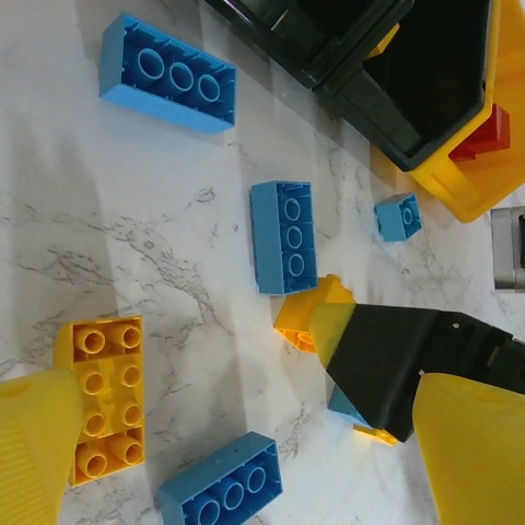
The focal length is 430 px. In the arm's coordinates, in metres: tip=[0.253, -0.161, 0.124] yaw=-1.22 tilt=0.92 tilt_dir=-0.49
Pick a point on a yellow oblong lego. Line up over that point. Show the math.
Yellow oblong lego: at (103, 399)
Spot straight below the gripper: (73, 344)
Gap right in the picture ≈ 0.012 m
Gap up in the picture ≈ -0.023 m
Picture right, in the arm's axes = (cos(yaw), sin(yaw)) = (cos(-1.22), sin(-1.22)) = (0.344, -0.939)
Picture up, in the arm's axes = (-sin(yaw), cos(yaw)) = (0.939, 0.344)
Move = gap right × picture right + gap up × picture up = 0.012 × (0.344, -0.939) + (-0.023) × (0.939, 0.344) = (-0.017, -0.019) m
Goal = tip + move = (0.253, -0.161) + (-0.017, -0.019) = (0.236, -0.180) m
Distance to move = √((-0.017)² + (-0.019)²) = 0.025 m
Already lined up (within 0.02 m)? 0.025 ≥ 0.02, so no
